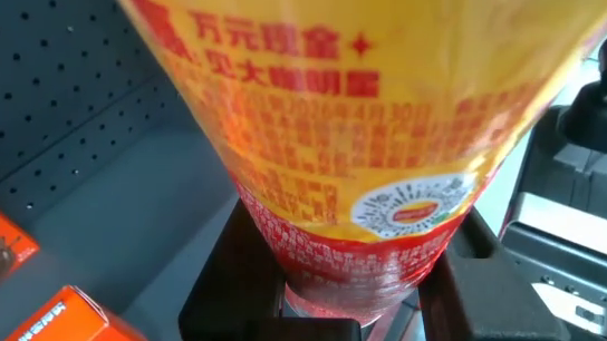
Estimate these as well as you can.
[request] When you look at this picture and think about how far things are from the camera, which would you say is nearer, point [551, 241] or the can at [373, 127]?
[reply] The nearer one is the can at [373, 127].
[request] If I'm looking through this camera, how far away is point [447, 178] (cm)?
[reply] 4.6cm or so.
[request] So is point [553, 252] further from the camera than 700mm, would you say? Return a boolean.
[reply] False
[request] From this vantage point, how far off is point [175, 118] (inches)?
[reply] Point [175, 118] sits about 17.7in away.
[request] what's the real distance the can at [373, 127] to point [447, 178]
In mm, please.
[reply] About 15mm.
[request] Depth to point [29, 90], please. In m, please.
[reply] Maybe 0.323m.
